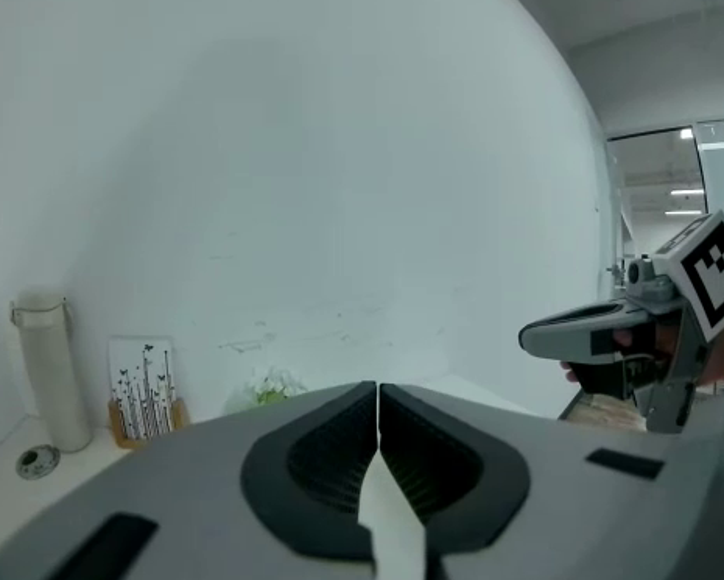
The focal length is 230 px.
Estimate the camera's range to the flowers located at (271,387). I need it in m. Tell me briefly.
I'd say 0.324 m.
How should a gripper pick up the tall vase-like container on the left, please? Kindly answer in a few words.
Gently, keeping it upright
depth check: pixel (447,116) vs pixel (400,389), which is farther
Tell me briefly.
That's pixel (447,116).
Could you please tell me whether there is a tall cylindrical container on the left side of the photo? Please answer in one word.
Yes
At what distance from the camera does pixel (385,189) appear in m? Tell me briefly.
I'd estimate 0.367 m.
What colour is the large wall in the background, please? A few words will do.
White or pale grey
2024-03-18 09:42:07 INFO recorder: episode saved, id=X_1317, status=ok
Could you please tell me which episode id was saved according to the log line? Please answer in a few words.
X_1317
